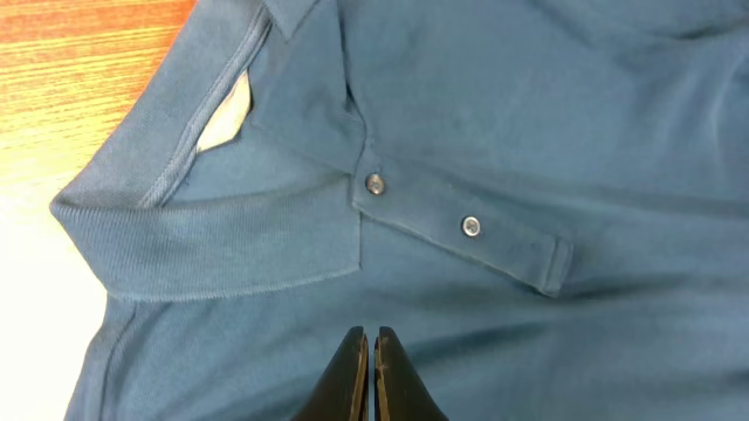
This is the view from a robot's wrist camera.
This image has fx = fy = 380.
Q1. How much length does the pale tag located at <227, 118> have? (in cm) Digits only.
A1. 4.1

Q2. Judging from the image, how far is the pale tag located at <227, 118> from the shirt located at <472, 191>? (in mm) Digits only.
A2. 142

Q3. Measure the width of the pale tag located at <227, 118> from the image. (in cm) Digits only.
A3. 1.5

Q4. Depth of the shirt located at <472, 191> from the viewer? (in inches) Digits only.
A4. 8.7

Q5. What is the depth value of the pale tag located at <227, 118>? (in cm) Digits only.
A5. 20.1

